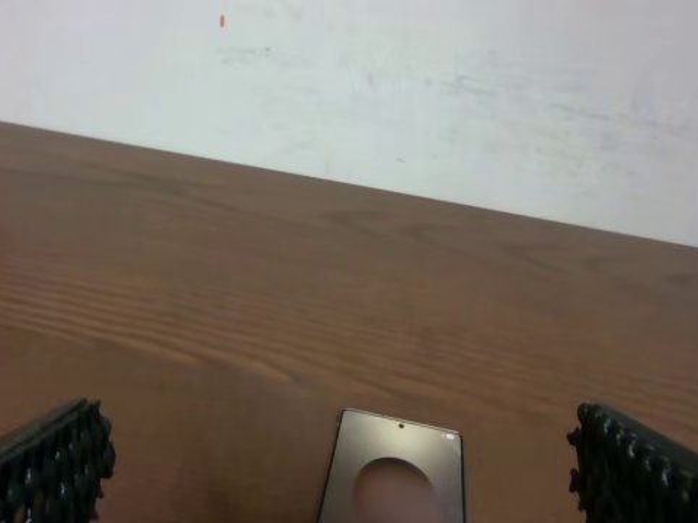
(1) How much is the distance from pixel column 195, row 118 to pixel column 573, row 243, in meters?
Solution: About 0.487 m
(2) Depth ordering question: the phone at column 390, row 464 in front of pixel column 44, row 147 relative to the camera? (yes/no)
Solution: Yes
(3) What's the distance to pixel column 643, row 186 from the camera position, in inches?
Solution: About 23.4 in
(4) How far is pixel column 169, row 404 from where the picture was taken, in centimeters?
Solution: About 28.6 cm
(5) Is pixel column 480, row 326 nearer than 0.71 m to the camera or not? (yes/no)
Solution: Yes
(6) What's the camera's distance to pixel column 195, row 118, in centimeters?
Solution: About 57.8 cm
